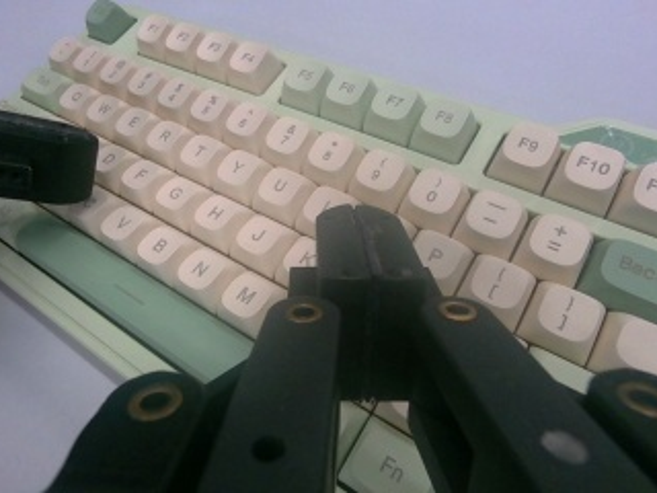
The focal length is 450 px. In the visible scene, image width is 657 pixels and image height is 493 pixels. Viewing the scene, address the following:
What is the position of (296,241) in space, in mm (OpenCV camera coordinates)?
(-10, -2, 141)

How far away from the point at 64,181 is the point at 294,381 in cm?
12.7

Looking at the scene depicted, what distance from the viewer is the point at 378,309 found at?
68mm

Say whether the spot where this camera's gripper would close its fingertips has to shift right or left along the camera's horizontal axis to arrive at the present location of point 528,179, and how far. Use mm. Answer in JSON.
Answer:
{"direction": "right", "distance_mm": 55}

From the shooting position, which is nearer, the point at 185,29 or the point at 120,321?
the point at 120,321

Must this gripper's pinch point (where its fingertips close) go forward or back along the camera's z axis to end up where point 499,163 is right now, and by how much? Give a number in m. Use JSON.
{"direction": "forward", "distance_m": 0.030}

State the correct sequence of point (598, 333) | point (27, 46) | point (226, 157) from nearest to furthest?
point (598, 333)
point (226, 157)
point (27, 46)

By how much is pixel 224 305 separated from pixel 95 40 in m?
0.172

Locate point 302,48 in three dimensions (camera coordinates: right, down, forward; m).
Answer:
(-0.014, -0.108, 0.243)

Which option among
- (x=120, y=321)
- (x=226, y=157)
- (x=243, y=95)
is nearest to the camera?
(x=120, y=321)

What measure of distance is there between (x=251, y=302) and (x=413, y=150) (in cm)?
7.6

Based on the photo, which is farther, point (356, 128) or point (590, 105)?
point (590, 105)

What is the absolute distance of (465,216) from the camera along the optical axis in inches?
5.29

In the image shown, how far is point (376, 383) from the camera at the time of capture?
7.2 centimetres

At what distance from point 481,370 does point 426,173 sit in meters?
0.098

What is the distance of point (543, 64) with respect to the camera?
8.37 inches

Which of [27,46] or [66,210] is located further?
[27,46]

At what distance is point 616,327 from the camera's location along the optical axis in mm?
114

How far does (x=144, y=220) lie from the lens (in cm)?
15.4

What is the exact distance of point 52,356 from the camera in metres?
0.163

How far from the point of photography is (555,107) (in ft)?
0.649

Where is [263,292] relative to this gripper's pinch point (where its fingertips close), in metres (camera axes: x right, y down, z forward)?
(-0.026, 0.007, 0.021)

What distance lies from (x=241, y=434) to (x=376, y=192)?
107 mm

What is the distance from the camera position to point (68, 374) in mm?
159

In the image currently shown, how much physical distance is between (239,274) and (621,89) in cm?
18.6

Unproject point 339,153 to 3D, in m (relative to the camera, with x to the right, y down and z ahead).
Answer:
(0.004, -0.032, 0.151)

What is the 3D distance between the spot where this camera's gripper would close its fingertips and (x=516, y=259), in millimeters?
51
